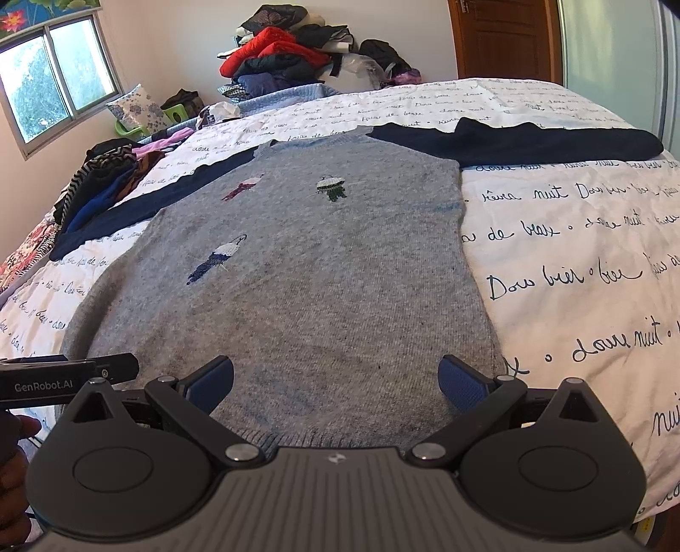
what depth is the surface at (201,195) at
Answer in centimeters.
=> 44.9 centimetres
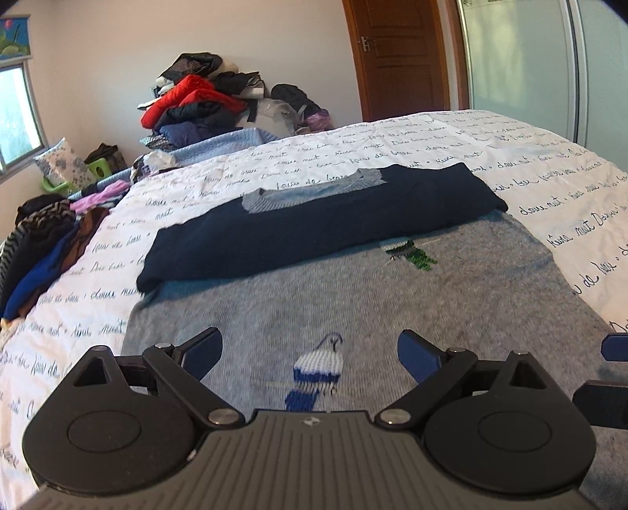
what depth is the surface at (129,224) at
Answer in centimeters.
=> 47.0 centimetres
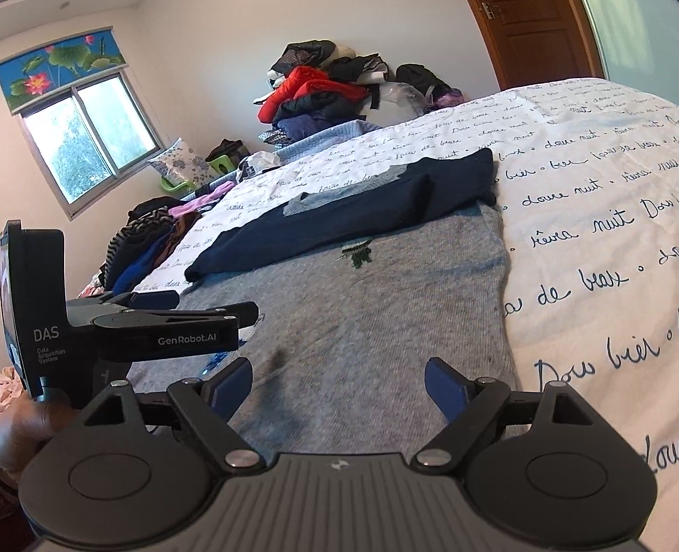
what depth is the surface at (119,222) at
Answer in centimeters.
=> 203.0 centimetres
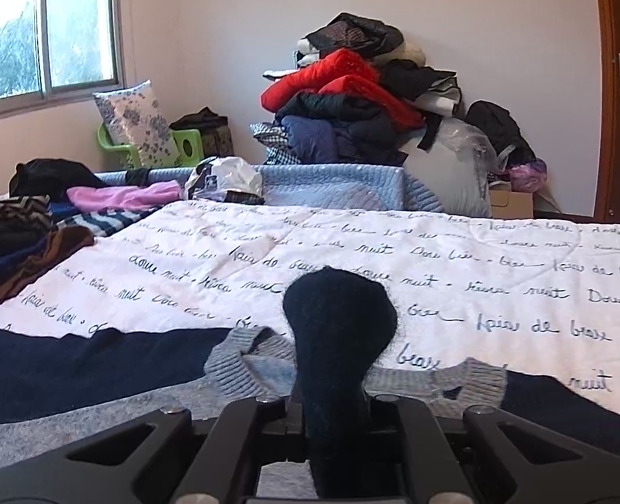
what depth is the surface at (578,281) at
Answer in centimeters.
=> 37.7 centimetres
